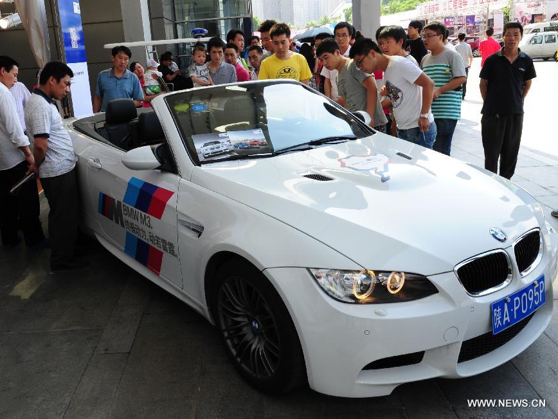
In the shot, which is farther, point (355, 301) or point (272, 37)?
point (272, 37)

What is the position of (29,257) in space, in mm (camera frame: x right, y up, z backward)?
(-2244, -428, -4984)

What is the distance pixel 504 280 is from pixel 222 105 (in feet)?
6.73

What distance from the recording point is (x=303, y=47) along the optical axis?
9.92 m

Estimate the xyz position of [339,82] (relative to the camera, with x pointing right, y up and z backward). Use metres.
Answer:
(0.61, 1.26, -5.54)

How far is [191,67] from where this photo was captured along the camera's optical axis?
7273mm

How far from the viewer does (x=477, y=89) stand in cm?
1708

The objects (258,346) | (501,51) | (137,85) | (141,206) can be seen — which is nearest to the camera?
(258,346)

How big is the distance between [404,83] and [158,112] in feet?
8.06

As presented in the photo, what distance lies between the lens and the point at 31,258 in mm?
4949

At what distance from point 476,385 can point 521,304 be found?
49cm

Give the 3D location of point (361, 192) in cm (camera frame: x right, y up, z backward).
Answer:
(41, 8, -279)

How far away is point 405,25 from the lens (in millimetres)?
59048

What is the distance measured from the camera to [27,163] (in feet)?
17.0

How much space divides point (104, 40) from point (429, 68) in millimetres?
9759

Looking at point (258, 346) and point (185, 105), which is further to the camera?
point (185, 105)

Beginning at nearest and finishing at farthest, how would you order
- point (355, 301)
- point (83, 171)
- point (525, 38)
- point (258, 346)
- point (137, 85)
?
point (355, 301) < point (258, 346) < point (83, 171) < point (137, 85) < point (525, 38)

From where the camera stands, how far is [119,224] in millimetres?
3893

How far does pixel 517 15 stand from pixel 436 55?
63488 mm

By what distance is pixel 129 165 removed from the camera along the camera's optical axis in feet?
10.8

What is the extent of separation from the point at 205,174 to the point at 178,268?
59cm

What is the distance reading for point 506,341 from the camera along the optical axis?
2.62m

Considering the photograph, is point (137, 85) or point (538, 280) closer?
point (538, 280)
